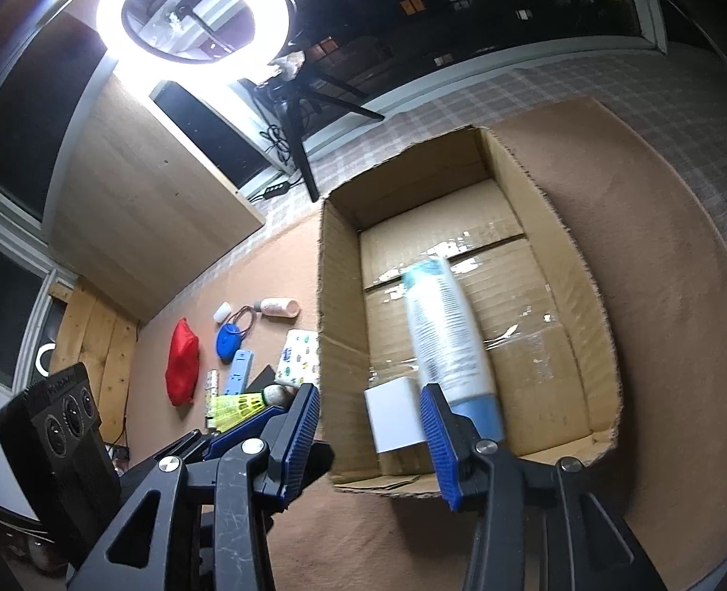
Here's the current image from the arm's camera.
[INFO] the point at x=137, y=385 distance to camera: 569 mm
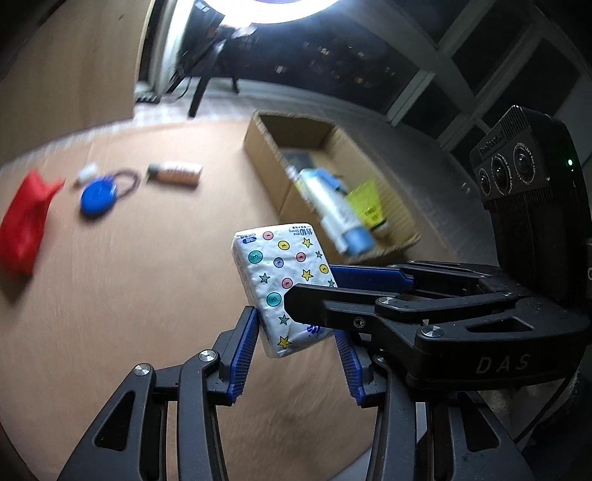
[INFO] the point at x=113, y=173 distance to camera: 213 mm
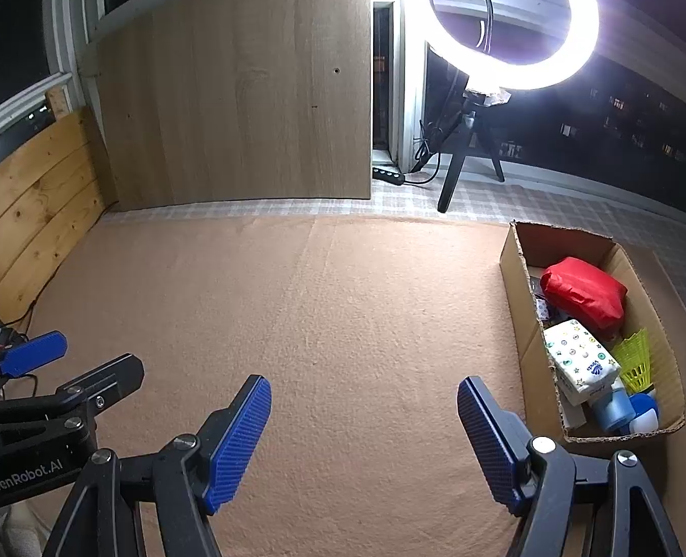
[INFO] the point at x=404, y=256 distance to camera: 386 mm
